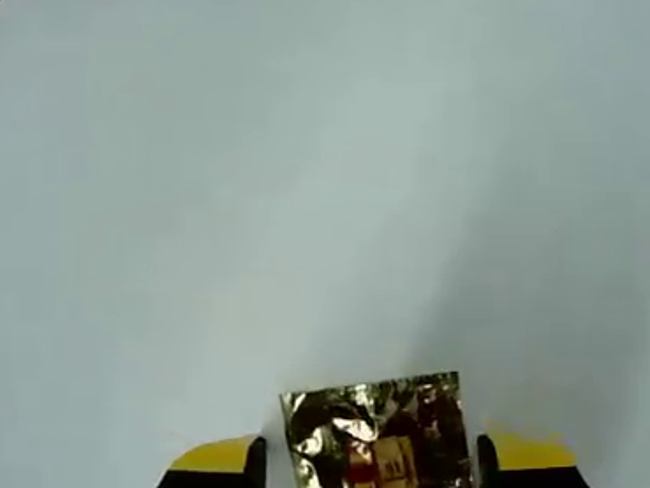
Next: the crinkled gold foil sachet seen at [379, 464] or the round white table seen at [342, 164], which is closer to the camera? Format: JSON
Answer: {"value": "crinkled gold foil sachet"}
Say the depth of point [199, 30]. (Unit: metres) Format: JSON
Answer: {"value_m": 0.181}
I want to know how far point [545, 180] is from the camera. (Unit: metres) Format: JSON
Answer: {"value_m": 0.134}
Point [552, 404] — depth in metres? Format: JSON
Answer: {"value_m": 0.109}
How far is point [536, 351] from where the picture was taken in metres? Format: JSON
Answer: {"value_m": 0.115}
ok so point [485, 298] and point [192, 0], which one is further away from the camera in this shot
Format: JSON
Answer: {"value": "point [192, 0]"}
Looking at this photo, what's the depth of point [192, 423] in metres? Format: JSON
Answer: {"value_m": 0.121}
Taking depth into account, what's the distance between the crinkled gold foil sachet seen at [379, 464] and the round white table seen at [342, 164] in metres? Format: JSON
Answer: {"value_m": 0.111}
